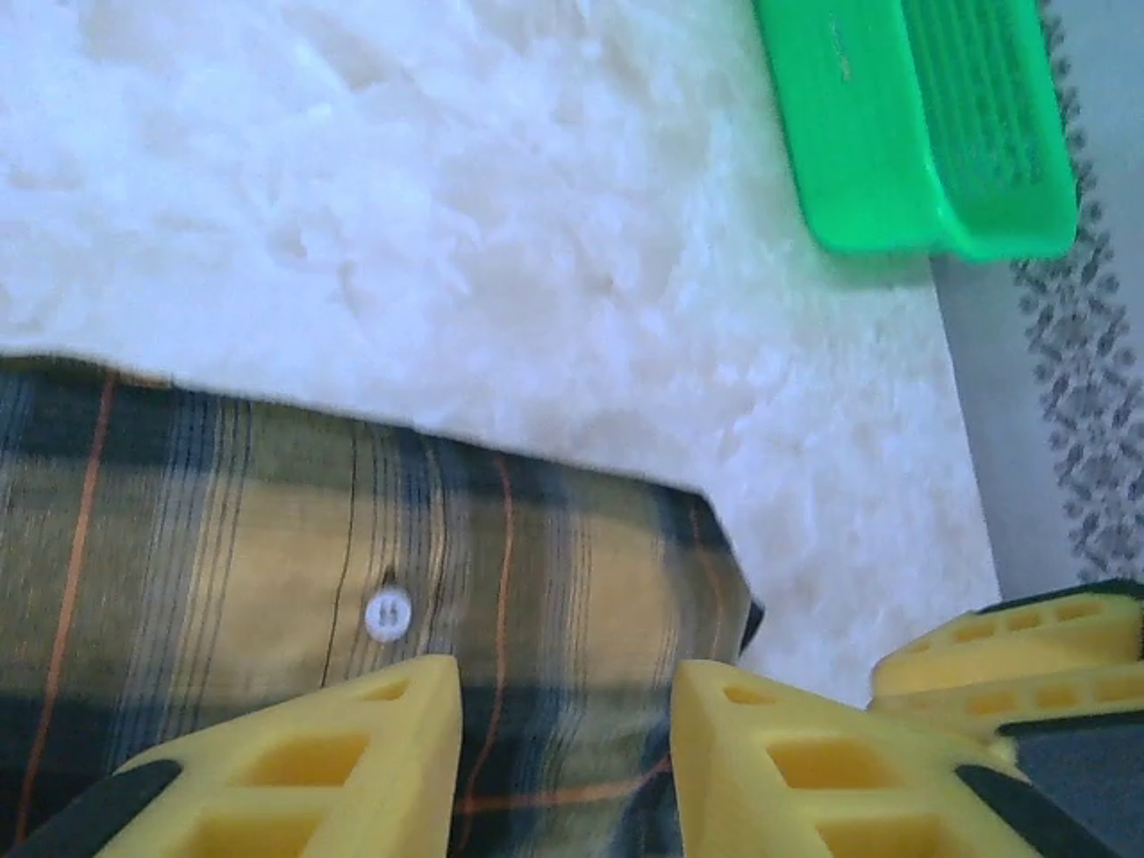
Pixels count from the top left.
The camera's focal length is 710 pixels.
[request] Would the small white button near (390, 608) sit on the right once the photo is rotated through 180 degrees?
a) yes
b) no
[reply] a
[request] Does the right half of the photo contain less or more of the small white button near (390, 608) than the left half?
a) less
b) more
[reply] a
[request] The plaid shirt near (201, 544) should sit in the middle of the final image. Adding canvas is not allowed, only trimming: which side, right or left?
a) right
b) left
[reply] a
